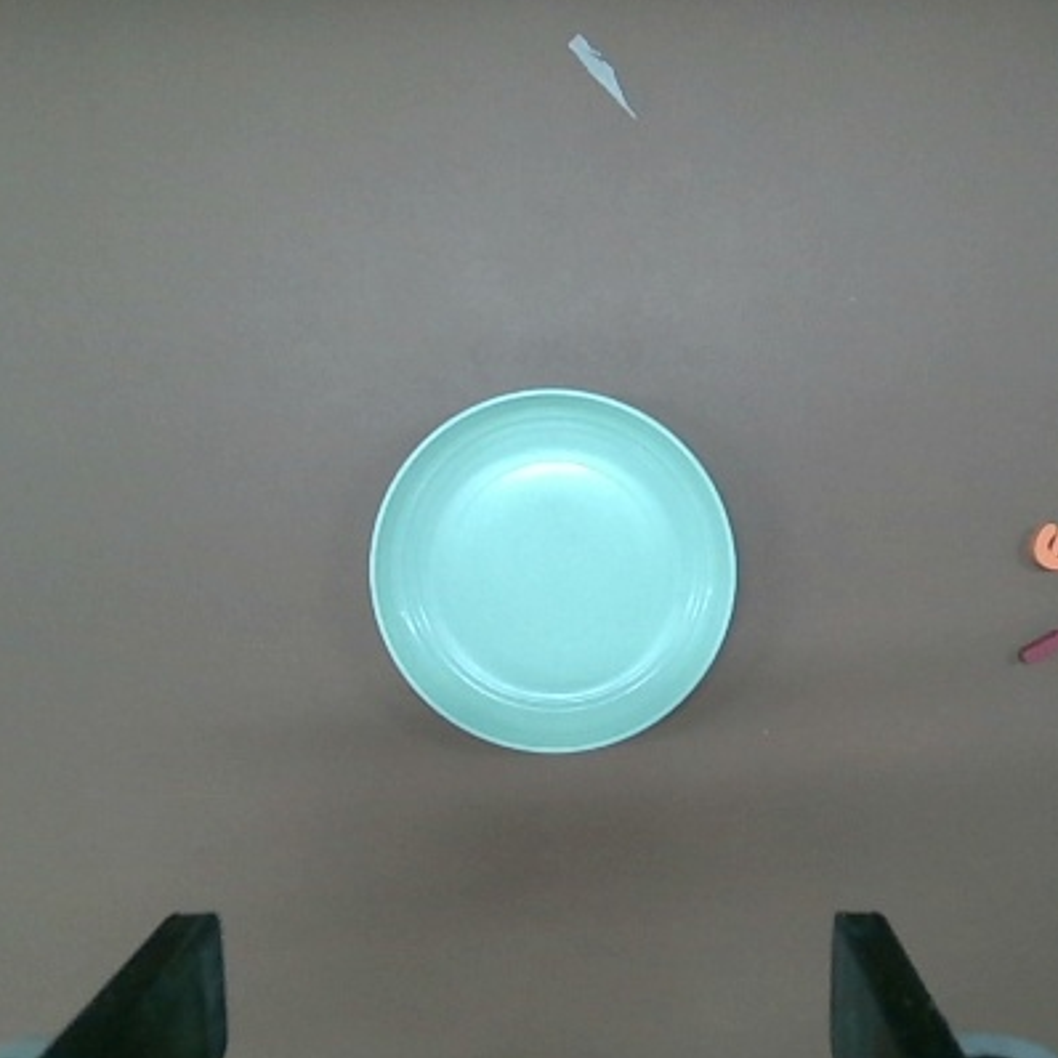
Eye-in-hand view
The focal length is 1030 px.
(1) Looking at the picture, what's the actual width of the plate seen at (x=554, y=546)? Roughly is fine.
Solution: 197 millimeters
